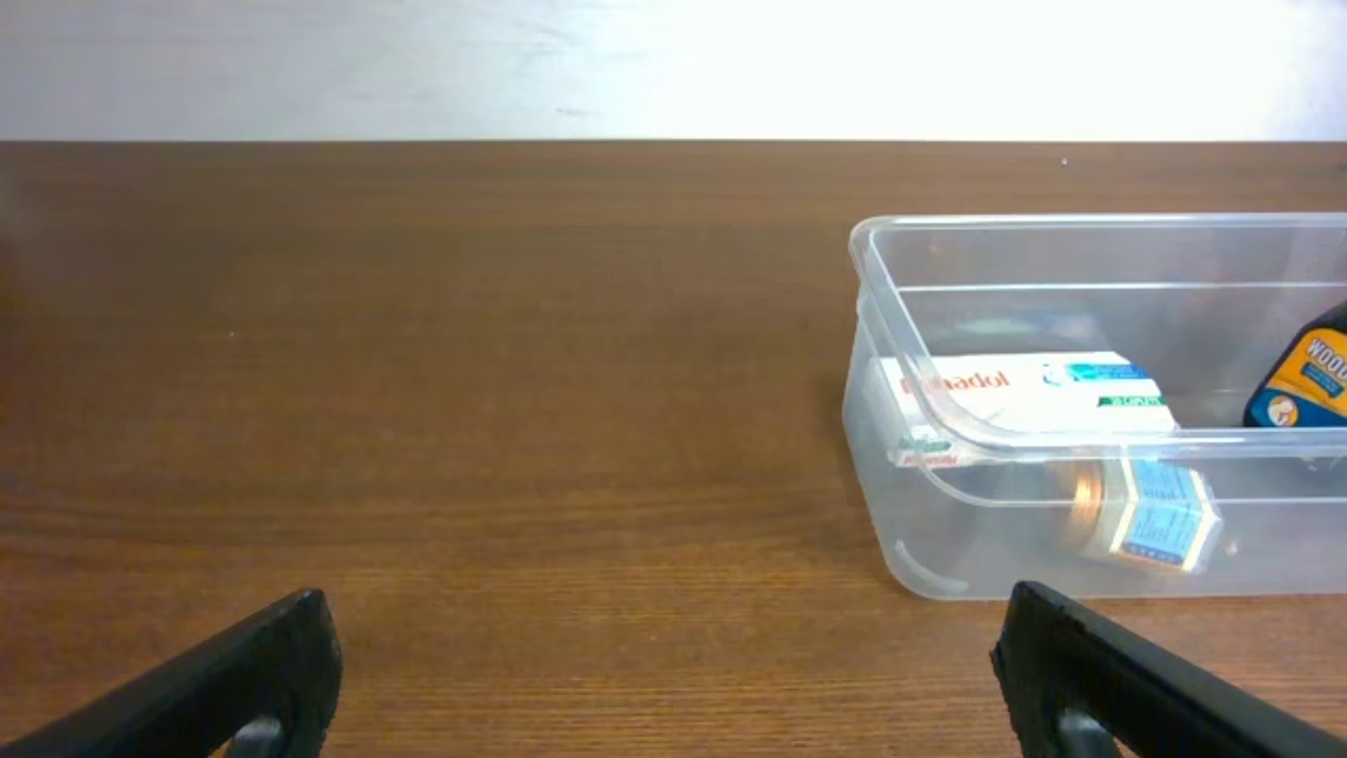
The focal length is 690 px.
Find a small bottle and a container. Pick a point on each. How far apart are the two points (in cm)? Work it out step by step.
Small bottle: at (1297, 399), depth ≈ 29.0 cm
Container: at (1185, 293), depth ≈ 31.1 cm
Gap across the image ≈ 5.8 cm
Depth gap = 31.1 − 29.0 = 2.1 cm
Straight-line distance = √(gap across the image² + depth gap²) = √(5.8² + 2.1²) = 6.2 cm
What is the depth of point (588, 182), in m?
0.52
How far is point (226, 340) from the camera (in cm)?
37.1
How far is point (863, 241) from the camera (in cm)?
27.4
